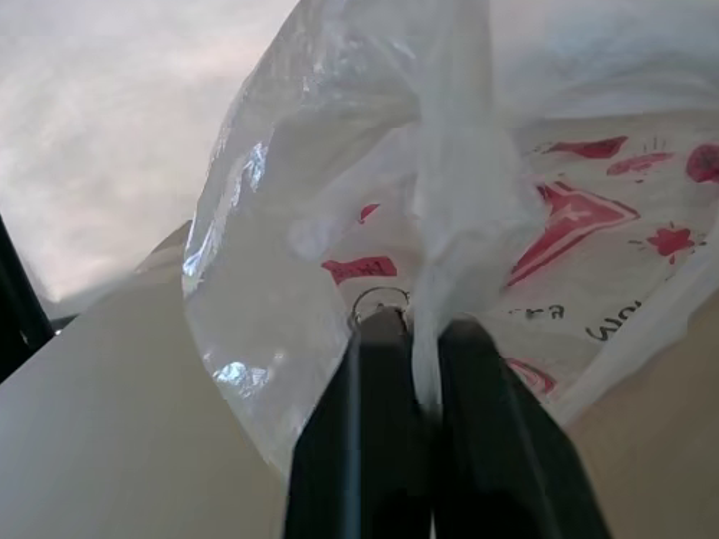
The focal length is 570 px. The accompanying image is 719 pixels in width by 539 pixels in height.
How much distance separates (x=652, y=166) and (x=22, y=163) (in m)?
0.88

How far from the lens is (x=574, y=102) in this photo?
1.194 ft

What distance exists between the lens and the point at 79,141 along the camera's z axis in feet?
2.78

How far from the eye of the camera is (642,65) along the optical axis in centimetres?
34.7

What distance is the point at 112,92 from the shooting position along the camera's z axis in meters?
0.81

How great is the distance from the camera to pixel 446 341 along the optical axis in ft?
0.25

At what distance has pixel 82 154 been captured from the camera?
859 millimetres

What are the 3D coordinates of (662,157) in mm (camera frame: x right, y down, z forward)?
(161, -60, 302)

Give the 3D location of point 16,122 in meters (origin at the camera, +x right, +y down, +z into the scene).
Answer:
(-0.503, -0.216, 0.834)

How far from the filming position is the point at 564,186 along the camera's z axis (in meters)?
0.31

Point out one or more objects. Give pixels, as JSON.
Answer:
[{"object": "plastic bag", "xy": [476, 219]}]

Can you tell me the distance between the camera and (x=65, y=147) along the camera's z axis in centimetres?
85.2
